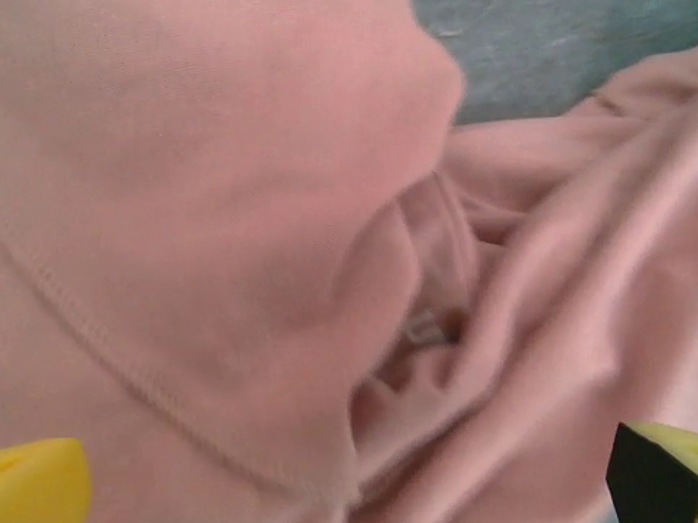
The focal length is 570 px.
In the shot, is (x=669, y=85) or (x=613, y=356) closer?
(x=613, y=356)

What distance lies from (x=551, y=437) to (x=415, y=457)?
0.137 ft

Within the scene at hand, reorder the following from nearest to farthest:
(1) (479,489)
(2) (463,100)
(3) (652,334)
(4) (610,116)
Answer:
(1) (479,489)
(3) (652,334)
(2) (463,100)
(4) (610,116)

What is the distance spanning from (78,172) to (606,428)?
165 mm

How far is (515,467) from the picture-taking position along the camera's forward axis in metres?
0.163

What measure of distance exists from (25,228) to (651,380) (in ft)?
0.598

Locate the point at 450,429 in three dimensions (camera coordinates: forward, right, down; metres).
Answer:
(0.159, 0.028, 0.046)

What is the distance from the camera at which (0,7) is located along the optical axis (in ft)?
0.482

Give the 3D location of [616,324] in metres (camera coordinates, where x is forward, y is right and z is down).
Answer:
(0.179, 0.084, 0.020)

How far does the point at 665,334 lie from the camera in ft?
0.584

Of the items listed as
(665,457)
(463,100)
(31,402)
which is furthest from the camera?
(463,100)

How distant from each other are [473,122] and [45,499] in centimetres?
20.3

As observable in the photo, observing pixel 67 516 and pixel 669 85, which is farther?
pixel 669 85

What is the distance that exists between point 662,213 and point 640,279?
0.022 meters

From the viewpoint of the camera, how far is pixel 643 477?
0.274ft

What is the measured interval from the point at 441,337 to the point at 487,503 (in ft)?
0.154

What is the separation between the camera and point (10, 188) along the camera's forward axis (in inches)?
5.66

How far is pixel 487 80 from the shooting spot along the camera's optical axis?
241 millimetres

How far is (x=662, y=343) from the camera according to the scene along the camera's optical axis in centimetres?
17.8

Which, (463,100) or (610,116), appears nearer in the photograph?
(463,100)

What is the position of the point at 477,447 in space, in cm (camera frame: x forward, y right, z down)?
(15.4, 3.4, 5.0)

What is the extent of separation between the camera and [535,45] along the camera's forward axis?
25.6cm

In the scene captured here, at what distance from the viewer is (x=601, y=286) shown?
173 millimetres
